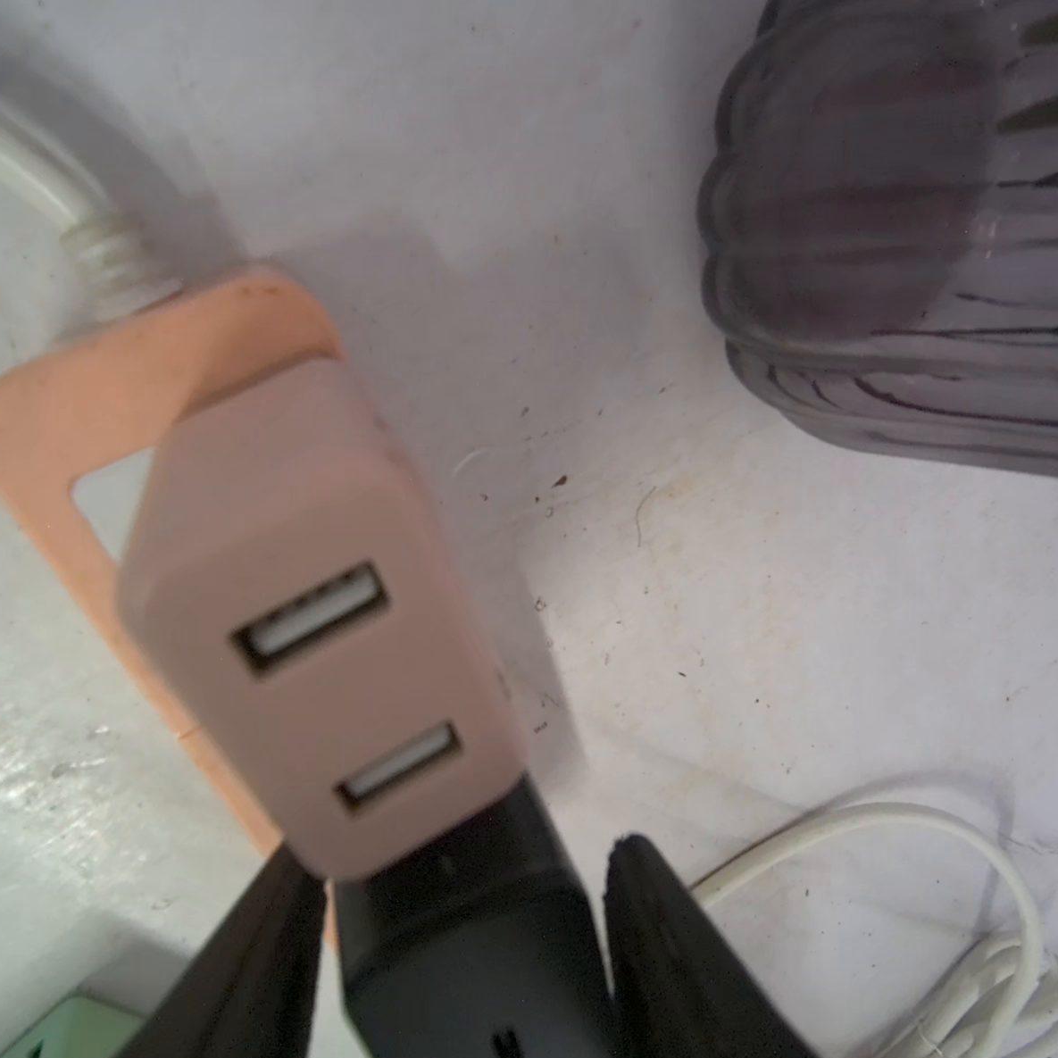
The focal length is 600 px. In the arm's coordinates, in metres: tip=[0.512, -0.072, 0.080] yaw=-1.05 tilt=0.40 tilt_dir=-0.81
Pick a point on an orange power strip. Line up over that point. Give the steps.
Orange power strip: at (48, 416)
Going straight down, the gripper lands at: (474, 868)
Error right in the image ≈ -0.047 m
Error up in the image ≈ 0.067 m
Image right, in the arm's axes = (cos(yaw), sin(yaw)) = (cos(-1.05), sin(-1.05)) = (0.498, -0.867)
Image up, in the arm's axes = (-sin(yaw), cos(yaw)) = (0.867, 0.498)
Move = error right × image right + error up × image up = -0.047 × (0.498, -0.867) + 0.067 × (0.867, 0.498) = (0.035, 0.074) m
Target = tip + move = (0.512, -0.072) + (0.035, 0.074) = (0.547, 0.002) m
Distance to move = √(0.035² + 0.074²) = 0.082 m
Lined up before the move (within 0.02 m)? 0.082 ≥ 0.02, so no
